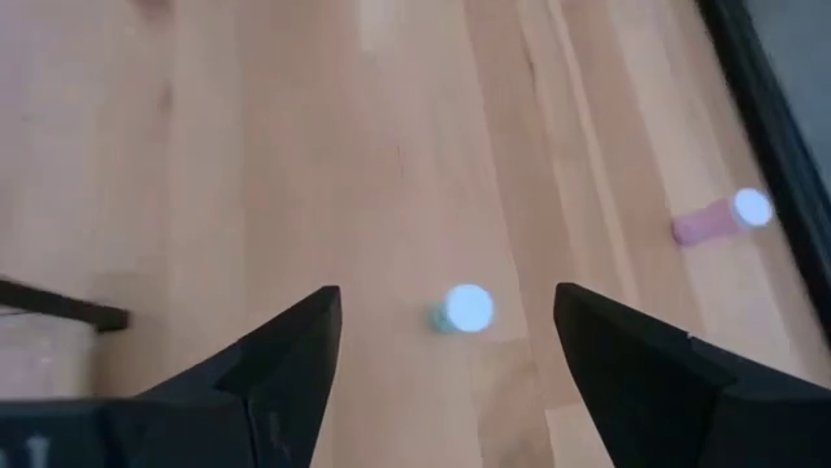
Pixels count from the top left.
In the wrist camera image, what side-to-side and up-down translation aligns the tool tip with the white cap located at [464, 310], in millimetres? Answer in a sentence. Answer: Getting the TCP in line with the white cap located at [464, 310] takes 16 mm right and 66 mm down.
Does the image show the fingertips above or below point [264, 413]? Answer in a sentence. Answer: In the image, the fingertips are above point [264, 413].
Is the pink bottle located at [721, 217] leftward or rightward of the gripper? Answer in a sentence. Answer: The pink bottle located at [721, 217] is positioned to the gripper's right.
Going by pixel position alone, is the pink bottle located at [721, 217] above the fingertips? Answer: Yes.
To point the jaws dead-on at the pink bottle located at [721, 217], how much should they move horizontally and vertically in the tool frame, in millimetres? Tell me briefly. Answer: Shift 206 mm right and 39 mm down.
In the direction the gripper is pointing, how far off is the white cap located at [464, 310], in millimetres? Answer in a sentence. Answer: For the fingertips to be even with the white cap located at [464, 310], the arm must advance 108 mm.
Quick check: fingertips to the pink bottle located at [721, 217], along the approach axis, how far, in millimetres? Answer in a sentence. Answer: The pink bottle located at [721, 217] lies ahead of the gripper tips, along the gripper axis, by 188 mm.
